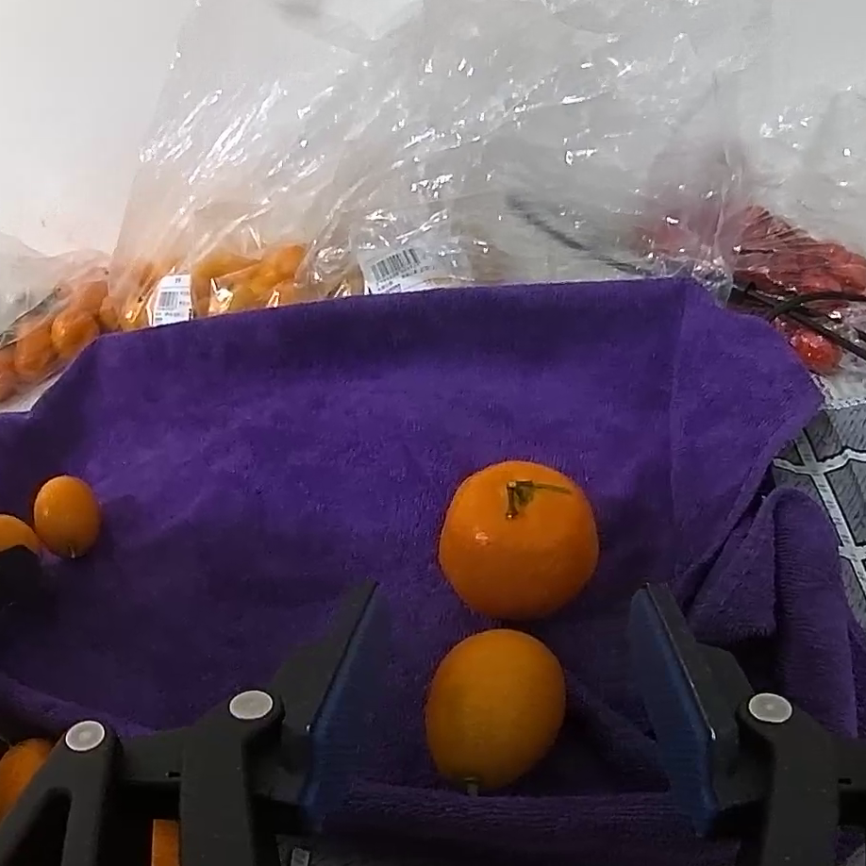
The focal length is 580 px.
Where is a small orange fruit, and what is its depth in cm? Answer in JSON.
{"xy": [517, 548], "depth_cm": 14.2}
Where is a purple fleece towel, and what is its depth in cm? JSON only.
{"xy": [265, 463], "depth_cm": 22.5}
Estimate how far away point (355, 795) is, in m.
0.098
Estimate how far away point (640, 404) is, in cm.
22.3
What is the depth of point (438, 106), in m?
0.236
